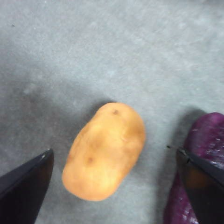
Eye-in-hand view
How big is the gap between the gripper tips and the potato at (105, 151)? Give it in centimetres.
4.4 cm
